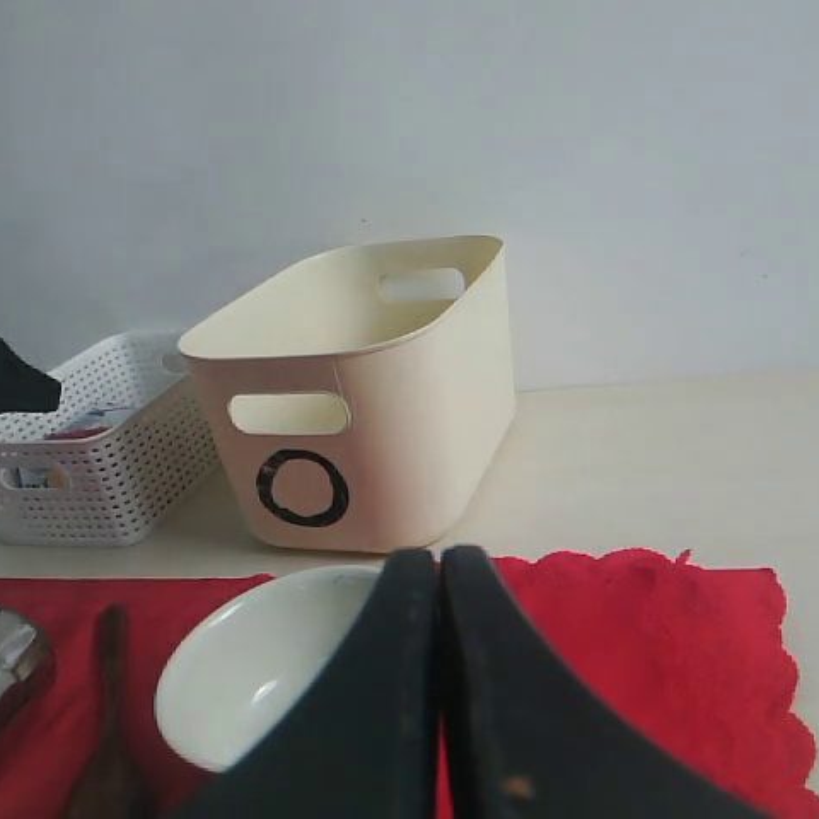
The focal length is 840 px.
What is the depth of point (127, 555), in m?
0.51
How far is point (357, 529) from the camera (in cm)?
45.0
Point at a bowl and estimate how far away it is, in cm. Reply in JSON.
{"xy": [265, 674], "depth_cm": 33.8}
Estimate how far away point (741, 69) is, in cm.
53.1
